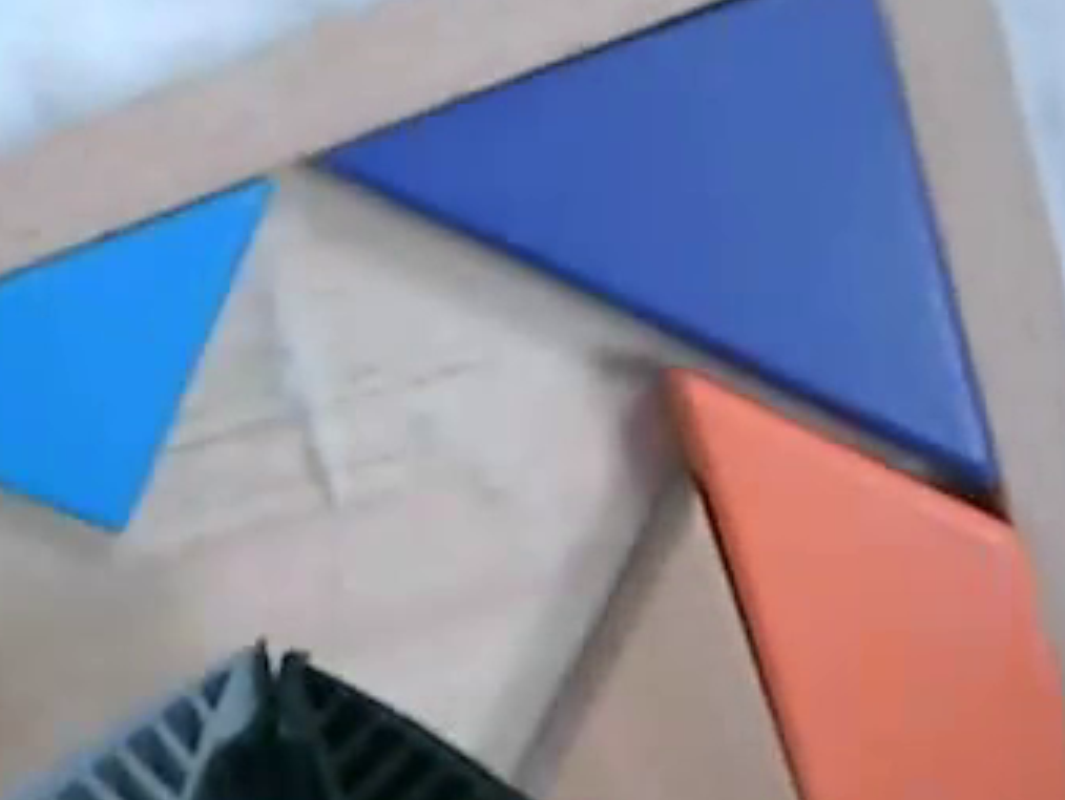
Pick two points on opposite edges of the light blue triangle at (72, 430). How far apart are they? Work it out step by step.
Real size ≈ 2.4 cm
Edge pixels: (12, 275), (110, 528)
Apparent size = √((110 - 12)² + (528 - 275)²) = 271 px
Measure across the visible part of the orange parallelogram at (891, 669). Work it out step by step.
Real size ≈ 2.5 cm
Edge pixels: (770, 708), (1037, 623)
Apparent size = √((1037 - 770)² + (708 - 623)²) = 280 px
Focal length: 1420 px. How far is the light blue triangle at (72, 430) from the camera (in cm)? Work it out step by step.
Depth = focal length · real size / apparent size = 1420 · 2.4 / 271 = 12.6 cm
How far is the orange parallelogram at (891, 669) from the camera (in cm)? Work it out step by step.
Depth = focal length · real size / apparent size = 1420 · 2.5 / 280 = 12.7 cm
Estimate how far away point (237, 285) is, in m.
0.130
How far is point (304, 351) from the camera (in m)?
0.132
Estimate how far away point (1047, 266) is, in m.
0.125
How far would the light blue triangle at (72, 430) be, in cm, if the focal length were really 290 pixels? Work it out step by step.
Depth = focal length · real size / apparent size = 290 · 2.4 / 271 = 2.6 cm
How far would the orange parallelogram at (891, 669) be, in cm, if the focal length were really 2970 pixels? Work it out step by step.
Depth = focal length · real size / apparent size = 2970 · 2.5 / 280 = 26.5 cm
